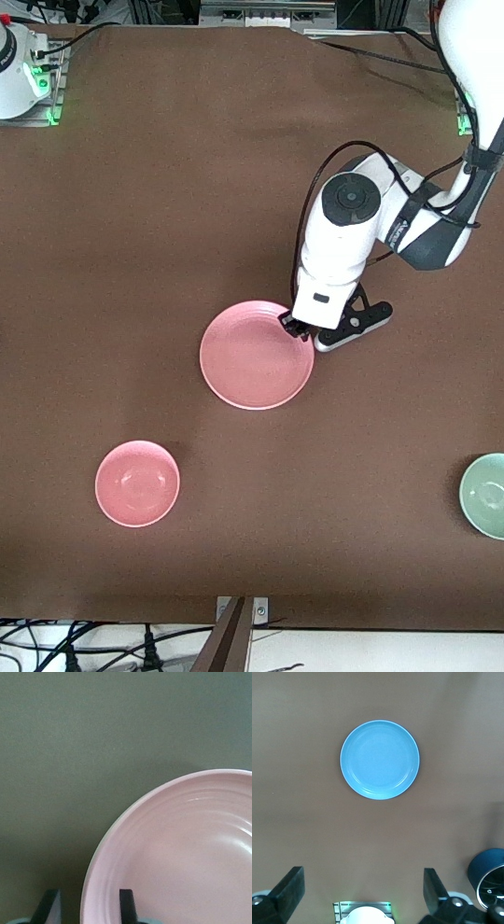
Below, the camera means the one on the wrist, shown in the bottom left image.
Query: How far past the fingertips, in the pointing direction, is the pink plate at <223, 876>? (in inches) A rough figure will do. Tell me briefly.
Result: Approx. 2 inches.
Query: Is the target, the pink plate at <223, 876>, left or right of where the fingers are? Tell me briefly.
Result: From what I can see, right.
